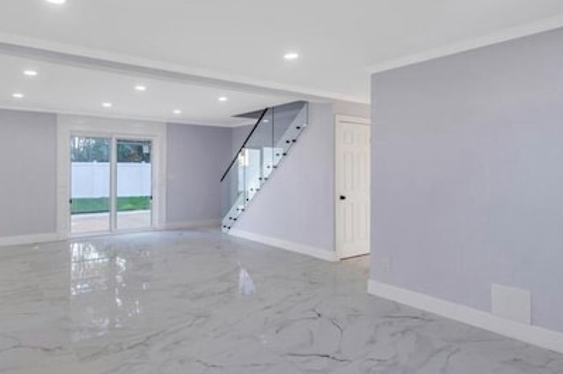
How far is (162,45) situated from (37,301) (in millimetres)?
2867

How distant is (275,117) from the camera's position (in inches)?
279

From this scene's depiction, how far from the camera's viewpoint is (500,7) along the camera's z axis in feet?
9.47

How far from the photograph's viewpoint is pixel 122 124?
755cm

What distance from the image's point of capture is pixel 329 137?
6010 millimetres

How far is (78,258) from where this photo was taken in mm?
5532

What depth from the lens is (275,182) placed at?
7000mm

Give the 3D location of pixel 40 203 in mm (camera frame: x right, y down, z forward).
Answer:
(-4440, 322, 6582)

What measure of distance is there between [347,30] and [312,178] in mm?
3309

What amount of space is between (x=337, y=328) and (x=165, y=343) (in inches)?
57.3

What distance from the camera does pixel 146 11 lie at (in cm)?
256

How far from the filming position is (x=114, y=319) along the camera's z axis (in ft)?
11.2

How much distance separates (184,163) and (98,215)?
2.17 meters

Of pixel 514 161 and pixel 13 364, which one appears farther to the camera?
pixel 514 161

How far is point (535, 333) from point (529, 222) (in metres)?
0.85

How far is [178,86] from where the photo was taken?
4.97 m

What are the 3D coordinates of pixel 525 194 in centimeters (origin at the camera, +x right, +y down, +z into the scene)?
(187, 4, 342)

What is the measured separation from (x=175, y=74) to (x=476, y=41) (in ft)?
9.03

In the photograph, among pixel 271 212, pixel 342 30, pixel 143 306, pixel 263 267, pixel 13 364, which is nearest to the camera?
pixel 13 364

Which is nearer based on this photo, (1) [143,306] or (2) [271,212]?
(1) [143,306]

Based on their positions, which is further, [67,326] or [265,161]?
[265,161]

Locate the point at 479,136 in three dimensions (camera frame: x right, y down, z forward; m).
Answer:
(1.65, -0.45, 3.66)

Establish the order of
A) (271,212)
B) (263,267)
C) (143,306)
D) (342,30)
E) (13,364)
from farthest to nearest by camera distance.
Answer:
(271,212), (263,267), (143,306), (342,30), (13,364)
